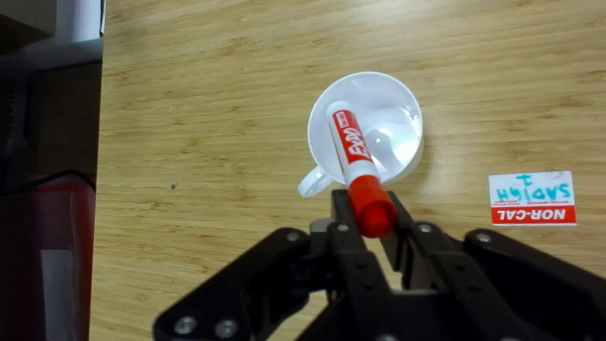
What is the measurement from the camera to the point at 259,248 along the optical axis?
11.4cm

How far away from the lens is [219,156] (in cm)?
36.3

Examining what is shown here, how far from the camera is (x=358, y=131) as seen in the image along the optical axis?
19.8cm

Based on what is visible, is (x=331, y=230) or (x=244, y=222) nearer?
(x=331, y=230)

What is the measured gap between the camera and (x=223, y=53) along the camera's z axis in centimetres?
36.6

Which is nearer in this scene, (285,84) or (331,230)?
(331,230)

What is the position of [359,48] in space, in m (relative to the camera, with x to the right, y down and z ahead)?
(0.051, -0.111, 0.311)

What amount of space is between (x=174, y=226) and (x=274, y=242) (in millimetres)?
295

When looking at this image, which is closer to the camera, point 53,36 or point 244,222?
point 244,222

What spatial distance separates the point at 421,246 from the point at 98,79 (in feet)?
2.372

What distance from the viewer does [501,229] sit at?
263 millimetres

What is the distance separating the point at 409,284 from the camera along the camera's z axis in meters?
0.130

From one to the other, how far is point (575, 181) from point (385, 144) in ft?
0.479

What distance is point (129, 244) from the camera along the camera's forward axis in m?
0.403

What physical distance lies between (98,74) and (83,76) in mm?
41

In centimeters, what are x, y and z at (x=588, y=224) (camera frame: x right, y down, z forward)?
(20.0, 3.7, 24.3)

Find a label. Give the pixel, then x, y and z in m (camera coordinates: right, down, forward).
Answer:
(532, 199), at (0.169, 0.020, 0.256)

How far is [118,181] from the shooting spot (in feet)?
1.360
